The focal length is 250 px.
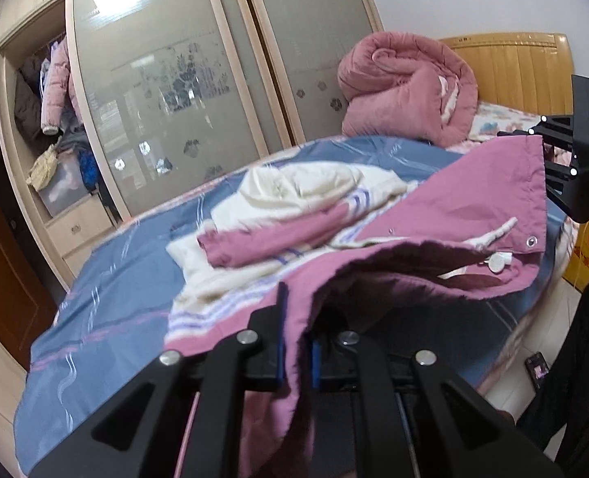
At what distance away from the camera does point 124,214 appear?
101.9 cm

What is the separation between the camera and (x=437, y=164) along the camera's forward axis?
0.602 metres

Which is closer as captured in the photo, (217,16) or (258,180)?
(258,180)

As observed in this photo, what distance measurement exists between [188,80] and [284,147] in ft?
2.047

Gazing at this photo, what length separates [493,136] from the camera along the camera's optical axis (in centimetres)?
63.7

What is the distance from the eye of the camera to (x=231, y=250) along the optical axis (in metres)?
0.372

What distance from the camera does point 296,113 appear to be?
1.212 metres

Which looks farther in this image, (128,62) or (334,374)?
(128,62)

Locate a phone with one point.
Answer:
(537, 369)

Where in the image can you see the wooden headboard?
(516, 68)

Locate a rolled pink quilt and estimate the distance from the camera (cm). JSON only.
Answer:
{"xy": [410, 88], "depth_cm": 75.8}

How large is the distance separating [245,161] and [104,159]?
0.720 meters

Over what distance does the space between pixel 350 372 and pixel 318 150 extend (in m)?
1.058

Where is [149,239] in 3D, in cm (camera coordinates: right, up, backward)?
(-44.3, -0.6, -67.5)

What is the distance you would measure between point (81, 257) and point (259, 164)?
3.699ft

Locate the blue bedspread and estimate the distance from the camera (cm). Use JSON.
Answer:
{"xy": [125, 292], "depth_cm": 43.2}

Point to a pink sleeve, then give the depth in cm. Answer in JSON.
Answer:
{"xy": [272, 243], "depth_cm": 38.1}

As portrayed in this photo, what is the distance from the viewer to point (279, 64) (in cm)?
106.6

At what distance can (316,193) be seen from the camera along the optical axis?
435 mm

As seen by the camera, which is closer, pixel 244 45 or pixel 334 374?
pixel 334 374

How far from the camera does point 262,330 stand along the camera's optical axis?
3.35 inches

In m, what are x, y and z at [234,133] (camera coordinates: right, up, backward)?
(-0.297, 0.511, -1.126)
